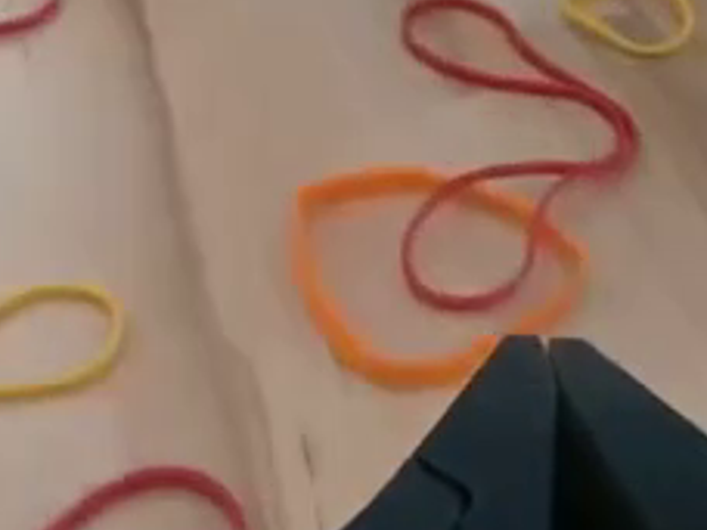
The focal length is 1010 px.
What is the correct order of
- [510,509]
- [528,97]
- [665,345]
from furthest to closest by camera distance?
[528,97]
[665,345]
[510,509]

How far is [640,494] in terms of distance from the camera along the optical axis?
0.069 m

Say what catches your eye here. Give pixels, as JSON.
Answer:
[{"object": "orange band", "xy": [358, 351]}]

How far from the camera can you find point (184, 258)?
0.215 metres

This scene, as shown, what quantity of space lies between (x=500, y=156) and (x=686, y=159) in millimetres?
46

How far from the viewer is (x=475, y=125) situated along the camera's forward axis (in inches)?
9.71

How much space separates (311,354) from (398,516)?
131 millimetres

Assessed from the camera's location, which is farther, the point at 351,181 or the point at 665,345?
the point at 351,181

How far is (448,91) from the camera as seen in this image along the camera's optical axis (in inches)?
10.10

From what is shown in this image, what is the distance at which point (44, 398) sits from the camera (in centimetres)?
19.1

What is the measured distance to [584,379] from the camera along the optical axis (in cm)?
9.1

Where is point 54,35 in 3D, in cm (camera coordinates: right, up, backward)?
(-7.8, 6.1, -27.1)

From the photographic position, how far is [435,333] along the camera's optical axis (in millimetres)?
202

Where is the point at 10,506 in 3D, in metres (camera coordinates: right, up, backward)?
(-0.056, -0.040, -0.176)

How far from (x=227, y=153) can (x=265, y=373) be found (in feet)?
0.215

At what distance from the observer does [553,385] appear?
90 millimetres

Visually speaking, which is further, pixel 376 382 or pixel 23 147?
pixel 23 147

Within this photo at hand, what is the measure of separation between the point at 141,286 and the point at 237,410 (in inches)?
1.46
